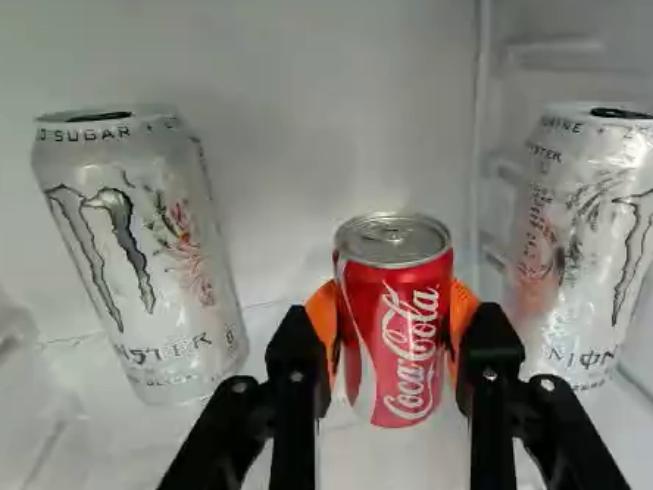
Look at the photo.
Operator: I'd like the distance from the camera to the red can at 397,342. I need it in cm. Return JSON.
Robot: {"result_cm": 15.5}
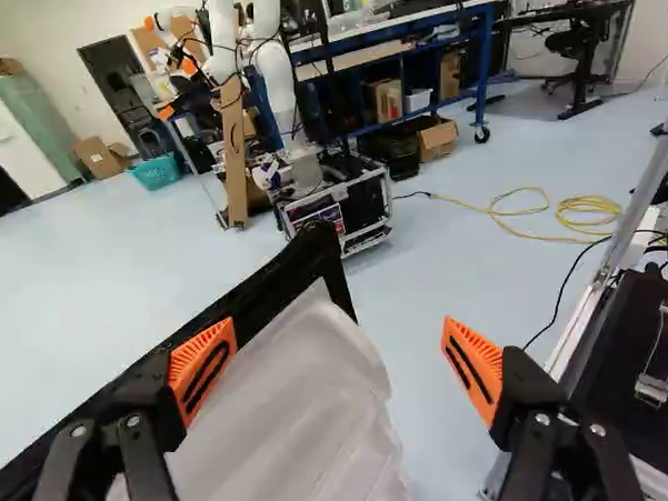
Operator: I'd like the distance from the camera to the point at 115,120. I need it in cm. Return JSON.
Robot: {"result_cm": 531.6}
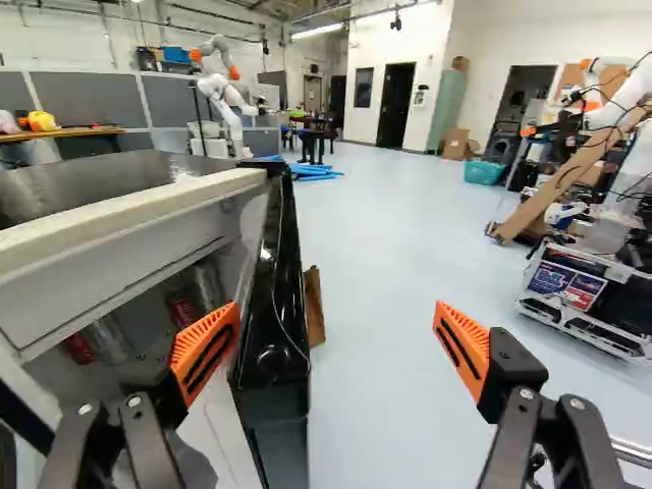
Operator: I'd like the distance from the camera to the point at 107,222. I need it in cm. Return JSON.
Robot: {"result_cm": 24.6}
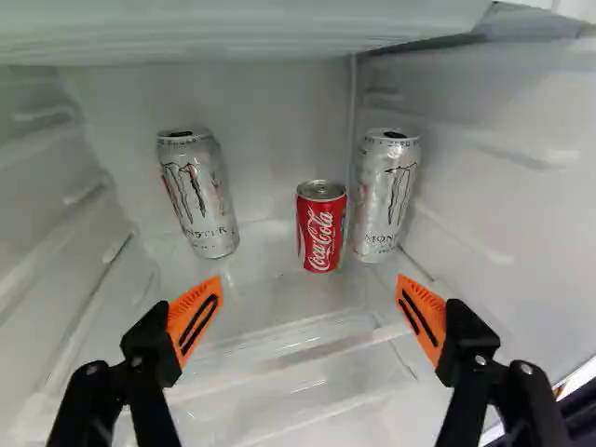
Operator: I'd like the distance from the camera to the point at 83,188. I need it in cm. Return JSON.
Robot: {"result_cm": 25.9}
